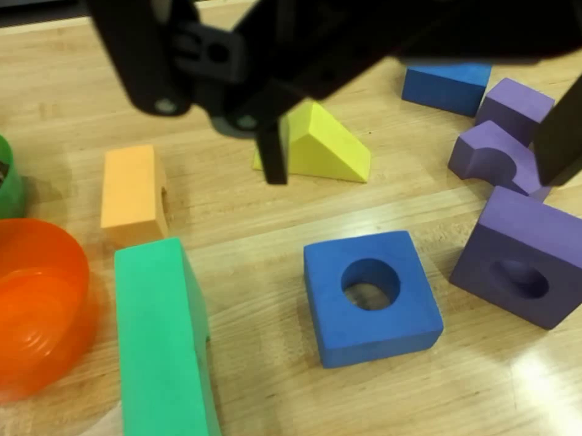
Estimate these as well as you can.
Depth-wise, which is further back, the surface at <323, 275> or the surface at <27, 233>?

The surface at <27, 233>

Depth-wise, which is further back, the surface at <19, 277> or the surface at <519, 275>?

The surface at <19, 277>

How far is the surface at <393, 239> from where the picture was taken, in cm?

28.3 centimetres

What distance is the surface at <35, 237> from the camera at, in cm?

31.9 centimetres

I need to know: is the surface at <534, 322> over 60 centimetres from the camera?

No

